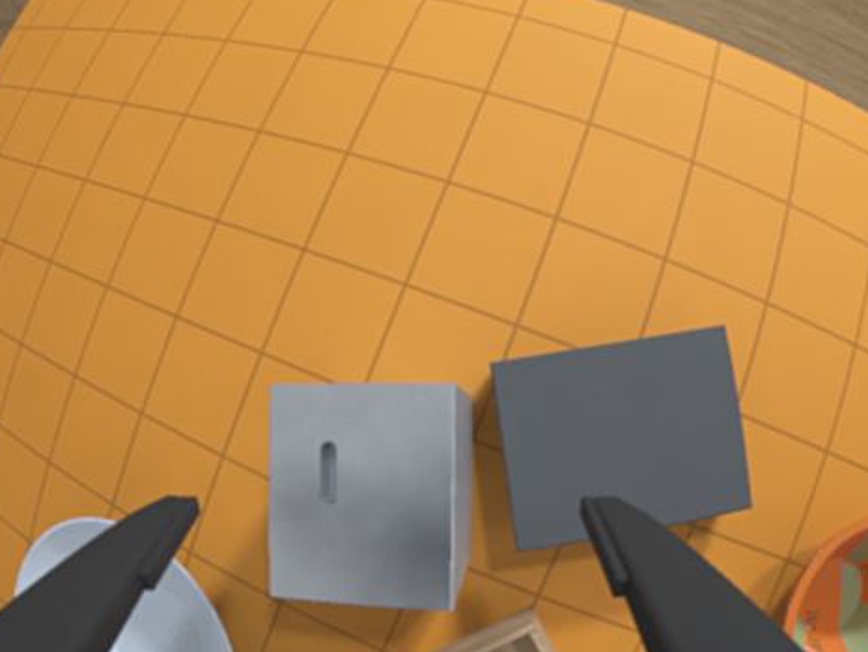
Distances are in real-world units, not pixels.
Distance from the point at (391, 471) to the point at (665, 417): 0.100 metres
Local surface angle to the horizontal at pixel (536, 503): 0°
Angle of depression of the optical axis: 78°
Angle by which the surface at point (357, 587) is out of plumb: 90°
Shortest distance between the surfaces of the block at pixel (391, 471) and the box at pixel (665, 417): 0.009 metres
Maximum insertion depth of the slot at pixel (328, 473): 0.008 metres
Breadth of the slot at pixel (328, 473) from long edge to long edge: 0.005 metres
